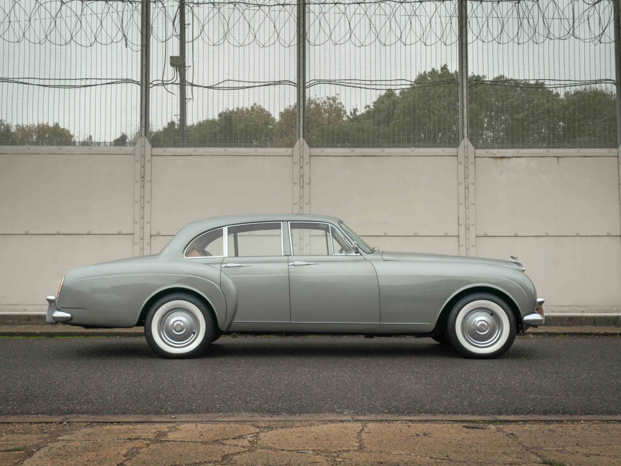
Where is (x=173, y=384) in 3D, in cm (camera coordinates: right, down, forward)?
(-109, 120, 582)

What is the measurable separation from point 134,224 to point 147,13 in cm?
350

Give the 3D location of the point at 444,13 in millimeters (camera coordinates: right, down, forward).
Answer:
(2203, -3604, 12008)

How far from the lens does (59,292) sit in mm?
7281

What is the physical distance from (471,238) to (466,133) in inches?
66.6

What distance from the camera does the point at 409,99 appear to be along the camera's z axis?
1198 cm

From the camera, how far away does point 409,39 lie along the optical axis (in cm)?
1203

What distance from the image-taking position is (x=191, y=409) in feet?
16.1

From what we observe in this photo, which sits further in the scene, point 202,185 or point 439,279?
point 202,185

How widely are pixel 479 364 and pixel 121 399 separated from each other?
3.37m

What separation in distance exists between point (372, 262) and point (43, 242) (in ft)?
21.1

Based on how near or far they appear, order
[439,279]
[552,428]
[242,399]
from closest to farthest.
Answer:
[552,428], [242,399], [439,279]

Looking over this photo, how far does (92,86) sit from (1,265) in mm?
3206

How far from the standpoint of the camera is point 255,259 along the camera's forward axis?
289 inches

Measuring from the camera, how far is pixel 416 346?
8.42m

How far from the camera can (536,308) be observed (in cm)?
725

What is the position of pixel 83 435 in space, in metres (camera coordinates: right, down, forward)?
(-1.29, 1.15, 4.14)

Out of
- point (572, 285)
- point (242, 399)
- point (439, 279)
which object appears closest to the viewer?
point (242, 399)

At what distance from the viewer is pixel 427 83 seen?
39.3 feet

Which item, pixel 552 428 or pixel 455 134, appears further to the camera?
pixel 455 134

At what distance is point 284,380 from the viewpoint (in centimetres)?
602

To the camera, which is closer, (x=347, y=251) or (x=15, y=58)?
(x=347, y=251)

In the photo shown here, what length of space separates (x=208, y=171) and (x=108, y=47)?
105 inches
